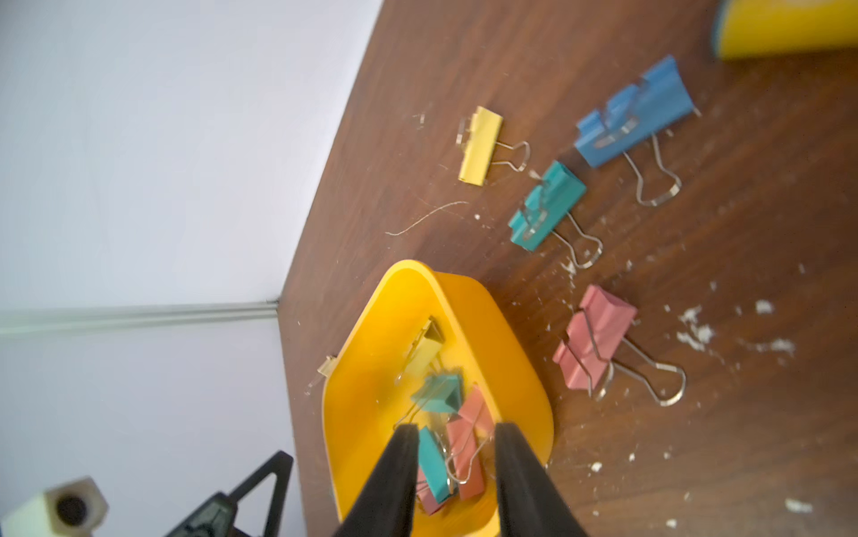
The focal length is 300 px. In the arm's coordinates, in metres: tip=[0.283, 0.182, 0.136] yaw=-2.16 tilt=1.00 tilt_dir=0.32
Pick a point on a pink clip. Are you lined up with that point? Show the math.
Pink clip: at (594, 344)
Going straight down, the gripper lands at: (609, 378)
Gap right in the image ≈ -0.003 m
Gap up in the image ≈ 0.019 m
Image right, in the arm's axes = (cos(yaw), sin(yaw)) = (cos(-2.16), sin(-2.16)) = (-0.556, -0.831)
Image up, in the arm's axes = (-sin(yaw), cos(yaw)) = (0.831, -0.556)
Move = gap right × image right + gap up × image up = -0.003 × (-0.556, -0.831) + 0.019 × (0.831, -0.556) = (0.017, -0.008) m
New position = tip + move = (0.283, 0.182) + (0.017, -0.008) = (0.300, 0.174) m
Length of the move = √(0.017² + (-0.008)²) = 0.019 m
Lined up (within 0.02 m)? 0.019 < 0.02, so yes
